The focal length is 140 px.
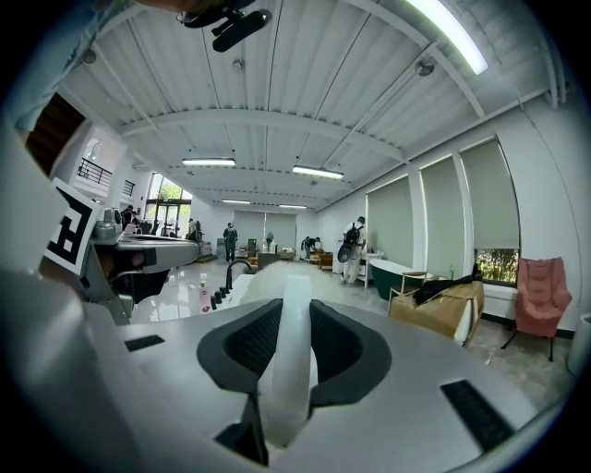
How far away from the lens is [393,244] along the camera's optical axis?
8.716 ft

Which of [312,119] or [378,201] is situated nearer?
[312,119]

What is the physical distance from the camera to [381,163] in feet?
8.71

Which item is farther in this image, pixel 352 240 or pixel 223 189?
pixel 223 189

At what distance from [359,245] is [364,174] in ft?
6.06

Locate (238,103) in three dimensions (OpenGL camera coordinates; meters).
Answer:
(-0.753, 1.728, -1.459)

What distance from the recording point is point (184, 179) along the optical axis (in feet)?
12.25

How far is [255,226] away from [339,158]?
4666 millimetres

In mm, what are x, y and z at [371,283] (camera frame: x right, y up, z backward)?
(1911, -1337, -2958)

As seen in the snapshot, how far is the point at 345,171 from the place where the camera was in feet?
10.58

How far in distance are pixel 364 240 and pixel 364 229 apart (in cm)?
25.6

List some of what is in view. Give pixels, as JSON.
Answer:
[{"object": "white handle", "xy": [290, 344]}]

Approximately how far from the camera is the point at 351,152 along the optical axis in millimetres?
2463

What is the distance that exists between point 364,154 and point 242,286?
10.183ft

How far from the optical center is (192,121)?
1457mm

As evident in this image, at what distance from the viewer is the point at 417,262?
6.555 feet

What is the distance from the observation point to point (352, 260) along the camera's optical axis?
3.00 metres

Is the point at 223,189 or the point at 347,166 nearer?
the point at 347,166
